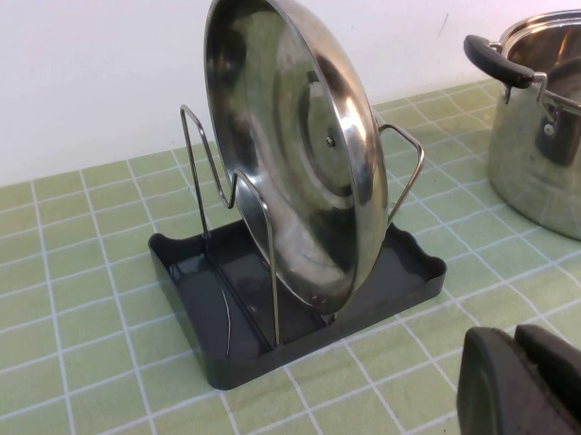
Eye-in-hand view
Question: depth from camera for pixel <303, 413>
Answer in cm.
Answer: about 36.7 cm

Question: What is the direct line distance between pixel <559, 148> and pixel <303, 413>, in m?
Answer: about 0.293 m

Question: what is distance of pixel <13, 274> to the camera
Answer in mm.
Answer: about 469 mm

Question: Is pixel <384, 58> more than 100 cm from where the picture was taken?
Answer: nope

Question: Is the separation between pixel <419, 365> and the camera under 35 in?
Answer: yep

